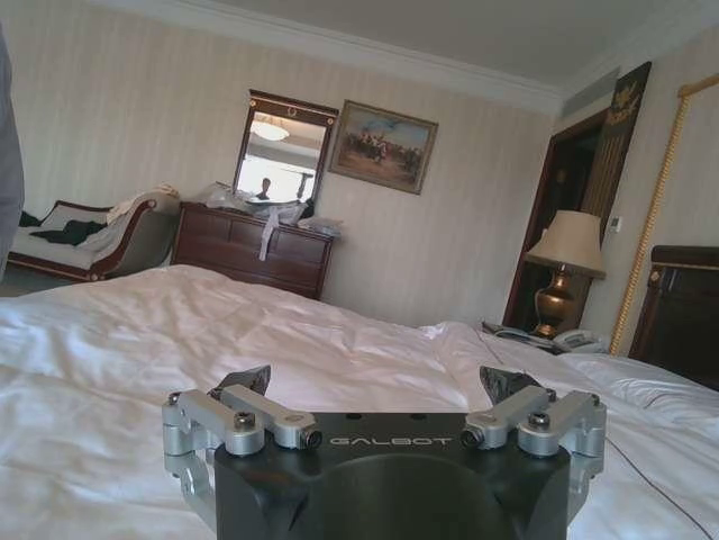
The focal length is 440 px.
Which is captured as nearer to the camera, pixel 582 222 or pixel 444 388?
pixel 444 388

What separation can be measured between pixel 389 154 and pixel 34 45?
313.1 cm

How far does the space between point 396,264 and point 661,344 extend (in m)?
2.233

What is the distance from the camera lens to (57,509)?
41.9cm

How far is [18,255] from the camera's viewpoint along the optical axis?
10.051ft

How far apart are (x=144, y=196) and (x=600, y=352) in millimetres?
2988

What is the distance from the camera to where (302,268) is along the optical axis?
10.982 feet

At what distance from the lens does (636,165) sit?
2.434m

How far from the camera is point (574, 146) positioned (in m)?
3.544

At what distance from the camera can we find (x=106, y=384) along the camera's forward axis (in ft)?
2.189

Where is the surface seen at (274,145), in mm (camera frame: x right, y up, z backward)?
(-674, 1081, -3723)

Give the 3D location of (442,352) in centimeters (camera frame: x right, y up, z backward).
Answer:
(28.5, -25.8, -142.6)

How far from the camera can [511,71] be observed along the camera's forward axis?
363.0 centimetres

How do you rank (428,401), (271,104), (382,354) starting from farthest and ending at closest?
(271,104), (382,354), (428,401)

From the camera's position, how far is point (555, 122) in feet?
12.183

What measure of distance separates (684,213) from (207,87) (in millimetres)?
3511

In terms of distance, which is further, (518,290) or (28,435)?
(518,290)

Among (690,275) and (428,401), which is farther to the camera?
(690,275)

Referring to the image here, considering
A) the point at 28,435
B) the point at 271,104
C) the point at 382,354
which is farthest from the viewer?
the point at 271,104

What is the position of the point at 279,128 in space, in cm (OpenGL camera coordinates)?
(-63.4, 122.1, -370.9)

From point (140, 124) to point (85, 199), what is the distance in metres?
0.815

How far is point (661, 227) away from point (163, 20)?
155.88 inches

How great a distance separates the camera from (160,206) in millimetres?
3071
